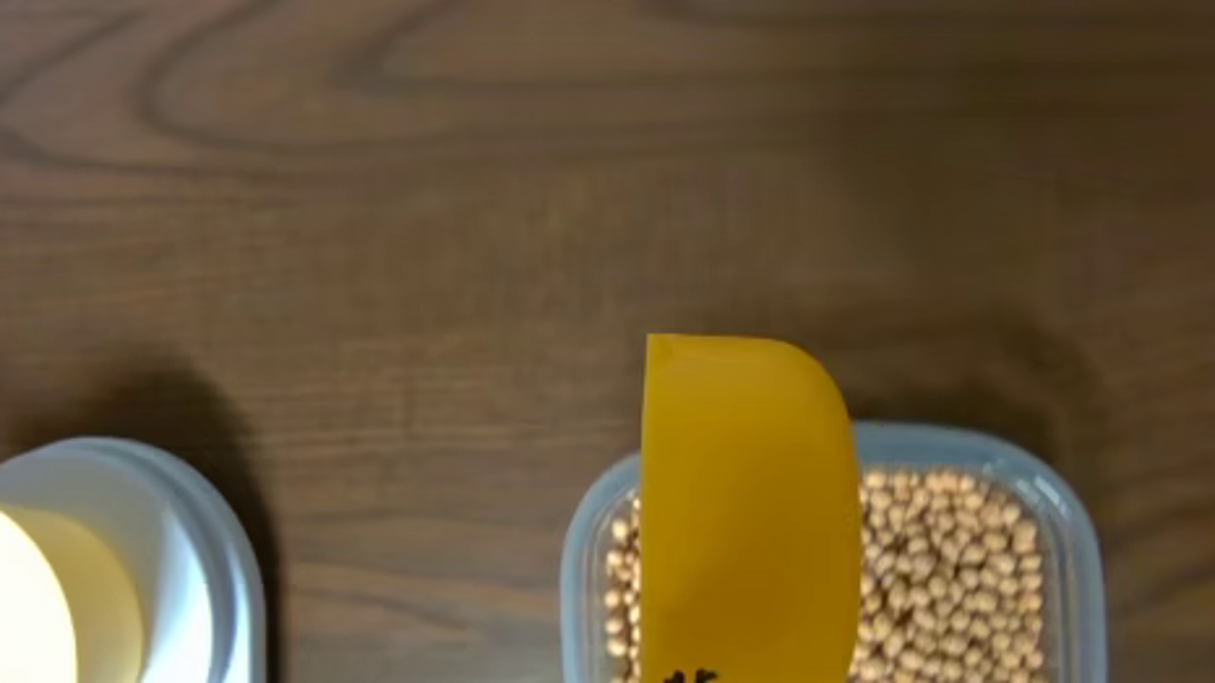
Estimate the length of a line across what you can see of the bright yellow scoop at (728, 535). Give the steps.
True span ≈ 3.0 cm
Opposite edges: (642, 535), (859, 535)
Apparent span = 859 - 642 = 217 px
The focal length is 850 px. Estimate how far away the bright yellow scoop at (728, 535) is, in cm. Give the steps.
Depth = focal length * true span / apparent span = 850 * 3.0 / 217 = 11.8 cm
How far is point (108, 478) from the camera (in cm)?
33.8
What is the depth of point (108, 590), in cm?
31.4
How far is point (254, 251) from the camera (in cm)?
37.0
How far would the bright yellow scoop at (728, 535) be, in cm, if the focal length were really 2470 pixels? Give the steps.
Depth = focal length * true span / apparent span = 2470 * 3.0 / 217 = 34.1 cm
